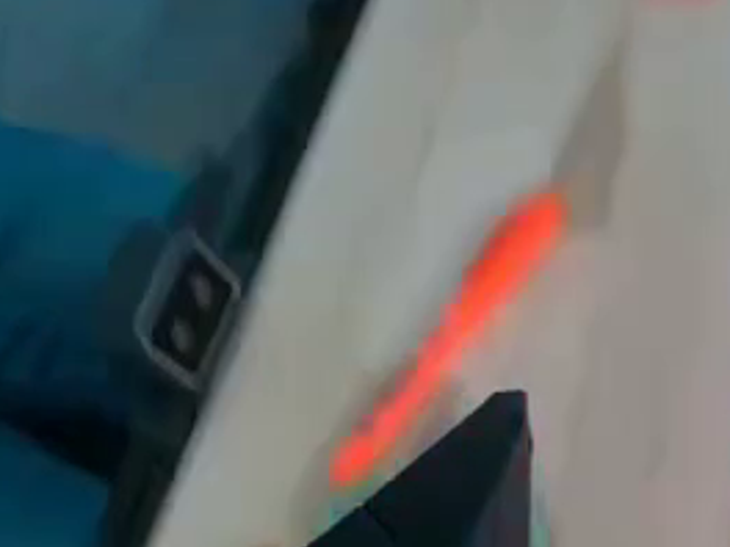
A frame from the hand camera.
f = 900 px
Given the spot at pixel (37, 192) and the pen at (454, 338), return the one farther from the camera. That's the spot at pixel (37, 192).
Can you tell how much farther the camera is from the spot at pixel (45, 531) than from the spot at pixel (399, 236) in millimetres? Depth difference is 141 mm.
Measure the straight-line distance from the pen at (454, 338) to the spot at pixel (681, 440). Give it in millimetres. About 91 mm.
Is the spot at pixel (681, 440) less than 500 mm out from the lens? yes
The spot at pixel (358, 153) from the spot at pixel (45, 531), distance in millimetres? Straight line: 271 mm.
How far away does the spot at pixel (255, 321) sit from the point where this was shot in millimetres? 367 mm, roughly.
